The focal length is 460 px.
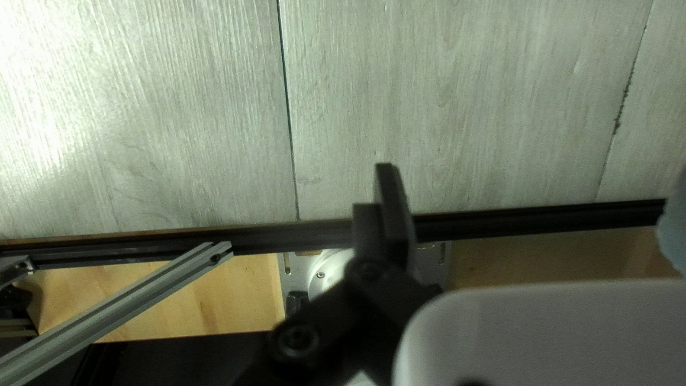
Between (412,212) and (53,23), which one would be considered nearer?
(53,23)

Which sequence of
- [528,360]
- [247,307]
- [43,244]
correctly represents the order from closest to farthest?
1. [528,360]
2. [43,244]
3. [247,307]

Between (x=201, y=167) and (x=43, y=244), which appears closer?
(x=201, y=167)

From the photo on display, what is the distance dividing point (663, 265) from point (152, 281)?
558mm

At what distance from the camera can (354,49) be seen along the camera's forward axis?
388 mm

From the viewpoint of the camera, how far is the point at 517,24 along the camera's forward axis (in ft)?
1.26

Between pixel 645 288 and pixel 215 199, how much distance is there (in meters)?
0.42

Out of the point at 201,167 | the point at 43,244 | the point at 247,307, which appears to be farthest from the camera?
the point at 247,307

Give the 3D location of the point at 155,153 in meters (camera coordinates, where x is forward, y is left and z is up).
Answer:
(0.430, 0.173, 0.036)

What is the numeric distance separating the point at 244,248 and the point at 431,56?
0.26m

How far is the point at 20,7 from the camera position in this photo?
1.164 ft

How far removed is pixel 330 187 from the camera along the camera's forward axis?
460 millimetres

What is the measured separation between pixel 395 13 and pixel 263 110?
5.52 inches

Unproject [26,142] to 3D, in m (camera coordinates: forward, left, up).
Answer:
(0.416, 0.284, 0.046)

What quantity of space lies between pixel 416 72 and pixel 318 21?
0.09 metres

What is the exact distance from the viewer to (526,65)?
0.40m

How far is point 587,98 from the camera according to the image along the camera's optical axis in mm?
424

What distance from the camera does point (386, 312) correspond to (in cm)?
9.9

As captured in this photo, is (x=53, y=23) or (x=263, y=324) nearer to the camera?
(x=53, y=23)

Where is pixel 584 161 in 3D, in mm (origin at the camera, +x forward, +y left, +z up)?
(459, -238, 32)

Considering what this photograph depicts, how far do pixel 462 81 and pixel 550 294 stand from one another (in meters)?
0.35

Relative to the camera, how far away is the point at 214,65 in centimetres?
38.8

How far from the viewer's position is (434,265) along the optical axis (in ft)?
1.69
